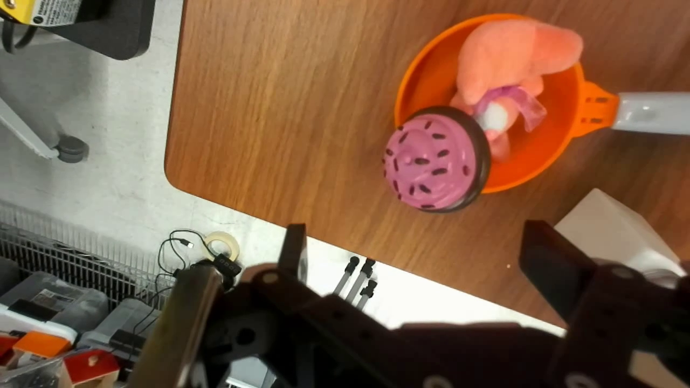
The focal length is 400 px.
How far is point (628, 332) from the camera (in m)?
0.08
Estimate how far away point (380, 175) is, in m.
0.25
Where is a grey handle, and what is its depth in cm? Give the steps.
Position in the image: (653, 112)
Endpoints: (650, 92), (650, 132)
Apparent span = 132 − 92 = 40 px
Real span ≈ 1.8 cm
Distance = focal length × real span ÷ apparent span = 400 × 1.8 ÷ 40 = 18.0 cm
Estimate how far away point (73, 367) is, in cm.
103.5
